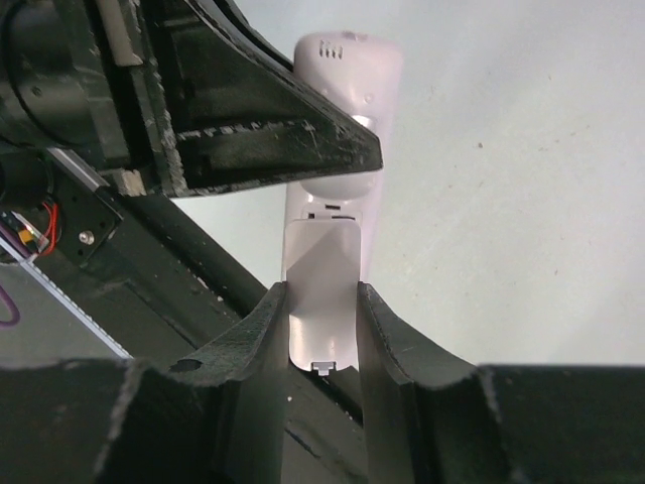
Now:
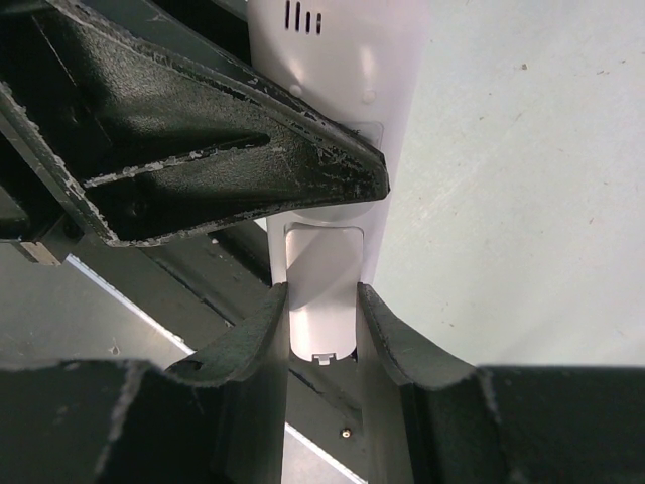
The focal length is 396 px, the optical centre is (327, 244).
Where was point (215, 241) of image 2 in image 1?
[220, 299]
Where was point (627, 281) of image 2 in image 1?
[599, 328]
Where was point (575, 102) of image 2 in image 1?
[526, 172]
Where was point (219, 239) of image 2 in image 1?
[223, 297]
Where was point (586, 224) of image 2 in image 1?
[552, 275]
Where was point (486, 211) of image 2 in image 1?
[463, 265]
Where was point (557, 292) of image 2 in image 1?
[538, 341]
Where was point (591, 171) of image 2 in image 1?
[548, 228]
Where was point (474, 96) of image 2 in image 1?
[442, 168]
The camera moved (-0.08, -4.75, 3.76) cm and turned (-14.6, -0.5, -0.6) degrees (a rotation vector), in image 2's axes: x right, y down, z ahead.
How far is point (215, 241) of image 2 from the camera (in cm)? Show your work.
In image 1: (220, 299)
Lens distortion: small
Without the rotation = (220, 299) rotated by (14.6, 0.5, 0.6) degrees = (224, 196)
Disparity in y = 196 - 241 = -45 px
Pixels from centre = 196 - 244 = -48 px
Depth = (focal length * move down - pixels from centre * move ahead) / disparity = (396 * (-4.75) - (-48) * 3.76) / (-45) = (-1881 - (-180.48)) / (-45) = -1700.52 / (-45) = 37.8 cm
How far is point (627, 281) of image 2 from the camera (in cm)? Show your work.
In image 1: (599, 328)
Lens distortion: small
Without the rotation = (599, 328) rotated by (14.6, 0.5, 0.6) degrees = (598, 229)
Disparity in y = 229 - 281 = -52 px
Pixels from centre = 229 - 244 = -15 px
Depth = (focal length * move down - pixels from centre * move ahead) / disparity = (396 * (-4.75) - (-15) * 3.76) / (-52) = (-1881 - (-56.4)) / (-52) = -1824.6 / (-52) = 35.1 cm
